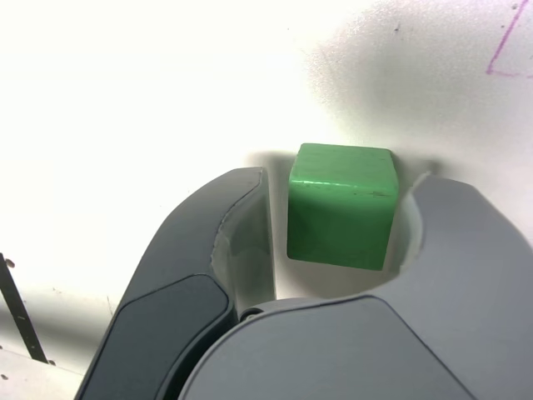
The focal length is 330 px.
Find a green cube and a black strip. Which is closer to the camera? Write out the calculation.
Green cube: pixel (343, 187), depth ≈ 11.7 cm
Black strip: pixel (32, 339), depth ≈ 31.5 cm
Compare the depths: 11.7 < 31.5
Answer: green cube
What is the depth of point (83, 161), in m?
0.193
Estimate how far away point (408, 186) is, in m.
0.154
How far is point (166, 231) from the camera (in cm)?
9.0
